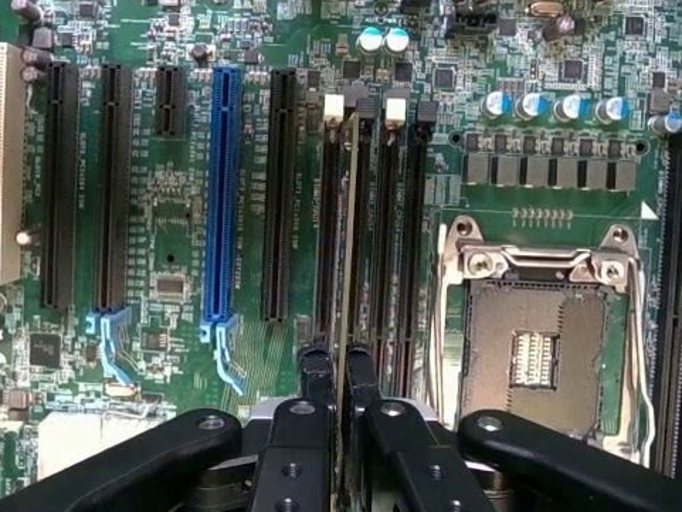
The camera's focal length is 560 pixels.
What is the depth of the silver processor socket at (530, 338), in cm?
20.3
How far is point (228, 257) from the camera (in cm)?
20.1
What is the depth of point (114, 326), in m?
0.198
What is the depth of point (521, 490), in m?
0.097
